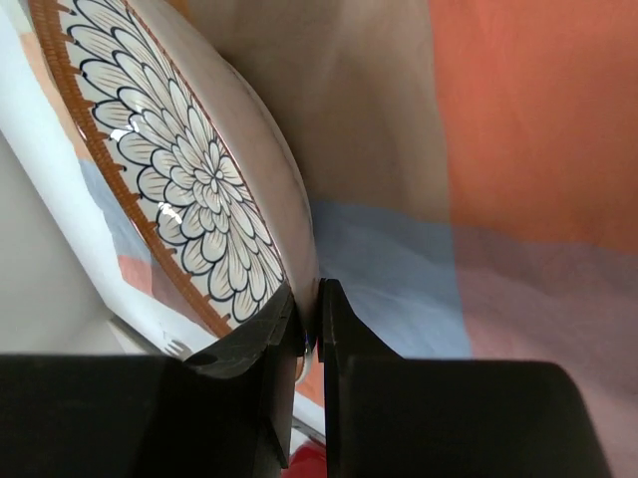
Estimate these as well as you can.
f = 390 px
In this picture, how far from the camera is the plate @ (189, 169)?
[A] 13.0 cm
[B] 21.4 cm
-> B
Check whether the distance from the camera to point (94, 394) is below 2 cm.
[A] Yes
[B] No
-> B
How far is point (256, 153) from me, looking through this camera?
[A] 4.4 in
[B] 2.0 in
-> A
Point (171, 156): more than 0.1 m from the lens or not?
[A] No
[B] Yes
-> B
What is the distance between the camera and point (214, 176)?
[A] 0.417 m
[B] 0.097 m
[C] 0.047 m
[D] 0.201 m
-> D
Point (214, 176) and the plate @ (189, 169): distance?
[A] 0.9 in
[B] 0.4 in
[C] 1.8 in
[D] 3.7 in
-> A
